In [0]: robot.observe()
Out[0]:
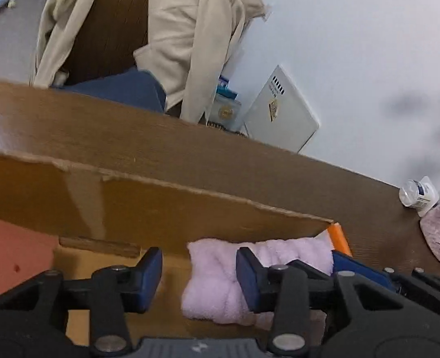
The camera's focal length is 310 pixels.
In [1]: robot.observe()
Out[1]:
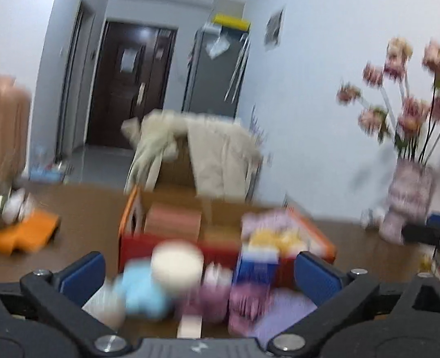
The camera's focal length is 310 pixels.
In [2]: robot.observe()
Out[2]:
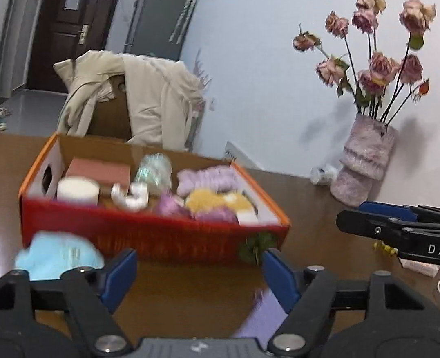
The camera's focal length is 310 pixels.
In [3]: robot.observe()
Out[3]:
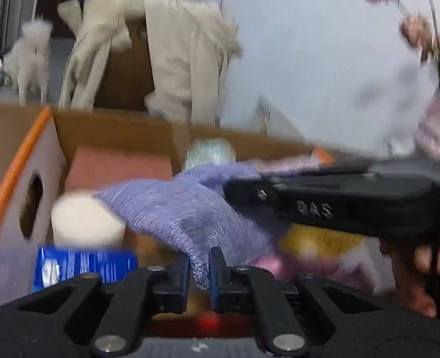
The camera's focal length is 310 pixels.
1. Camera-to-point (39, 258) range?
17.5 cm
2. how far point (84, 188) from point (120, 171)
4.4 cm
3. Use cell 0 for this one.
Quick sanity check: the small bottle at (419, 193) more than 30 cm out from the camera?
yes
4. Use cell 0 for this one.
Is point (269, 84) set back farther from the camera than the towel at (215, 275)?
yes
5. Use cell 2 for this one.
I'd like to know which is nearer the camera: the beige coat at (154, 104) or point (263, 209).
point (263, 209)
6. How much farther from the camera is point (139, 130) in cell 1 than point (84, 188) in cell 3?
102.6 cm
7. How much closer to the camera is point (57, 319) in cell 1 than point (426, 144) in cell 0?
53.3 cm
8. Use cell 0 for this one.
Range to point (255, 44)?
147.0 cm
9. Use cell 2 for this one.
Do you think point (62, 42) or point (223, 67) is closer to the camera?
point (223, 67)
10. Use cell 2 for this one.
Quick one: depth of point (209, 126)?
200.0 cm
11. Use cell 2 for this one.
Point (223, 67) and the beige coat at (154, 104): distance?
94.0 cm
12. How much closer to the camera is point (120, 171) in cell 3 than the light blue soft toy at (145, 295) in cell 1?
4.7 cm
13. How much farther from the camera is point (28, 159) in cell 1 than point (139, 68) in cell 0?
174.7 cm
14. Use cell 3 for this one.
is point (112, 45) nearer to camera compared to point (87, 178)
no
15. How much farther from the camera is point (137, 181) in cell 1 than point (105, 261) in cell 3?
102.1 cm
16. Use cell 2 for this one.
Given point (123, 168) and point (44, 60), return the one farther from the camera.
point (44, 60)
